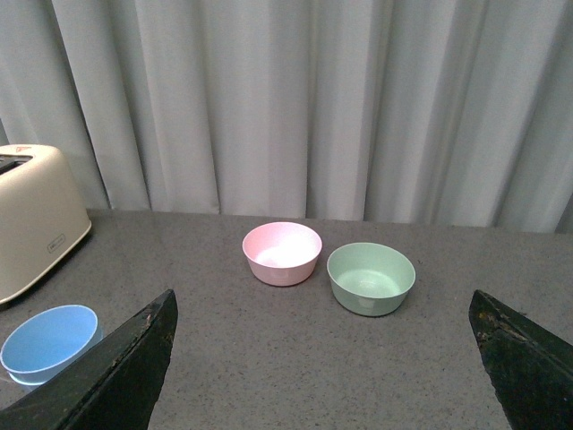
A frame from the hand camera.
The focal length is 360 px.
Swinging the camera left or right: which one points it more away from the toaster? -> Right
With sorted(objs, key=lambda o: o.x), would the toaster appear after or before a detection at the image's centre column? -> Before
